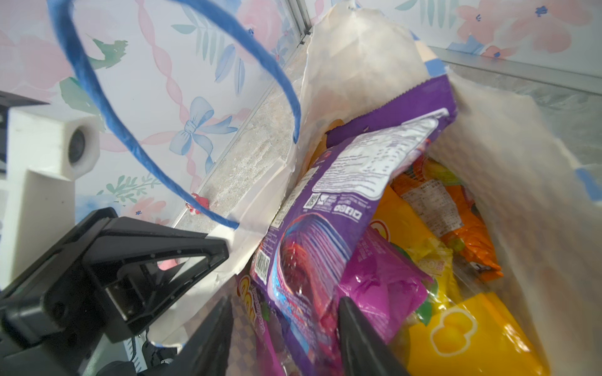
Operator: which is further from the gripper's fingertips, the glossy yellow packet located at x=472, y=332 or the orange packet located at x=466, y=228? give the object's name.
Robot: orange packet
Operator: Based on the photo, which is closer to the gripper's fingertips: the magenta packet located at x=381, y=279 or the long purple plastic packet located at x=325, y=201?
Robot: long purple plastic packet
